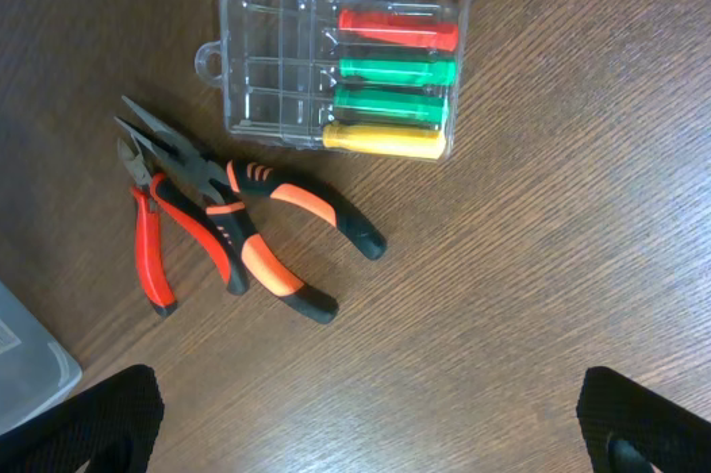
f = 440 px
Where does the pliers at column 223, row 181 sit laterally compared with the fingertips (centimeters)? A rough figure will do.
8 left

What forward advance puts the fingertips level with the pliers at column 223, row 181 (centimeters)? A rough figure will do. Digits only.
15

